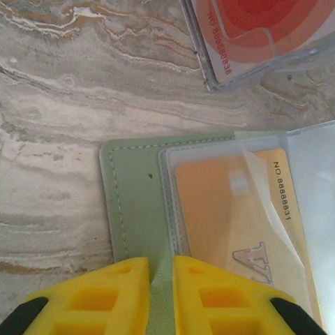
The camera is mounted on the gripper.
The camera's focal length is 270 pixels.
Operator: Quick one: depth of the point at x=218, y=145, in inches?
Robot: Roughly 4 inches from the viewpoint.
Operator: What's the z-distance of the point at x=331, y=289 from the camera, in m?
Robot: Roughly 0.12 meters from the viewpoint.
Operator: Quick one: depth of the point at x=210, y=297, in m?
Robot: About 0.07 meters from the camera.
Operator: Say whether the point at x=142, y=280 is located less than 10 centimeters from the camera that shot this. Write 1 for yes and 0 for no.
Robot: 1
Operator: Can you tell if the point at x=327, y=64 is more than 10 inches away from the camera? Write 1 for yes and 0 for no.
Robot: 0
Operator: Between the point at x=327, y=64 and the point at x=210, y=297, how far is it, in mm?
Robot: Just about 171 millimeters.
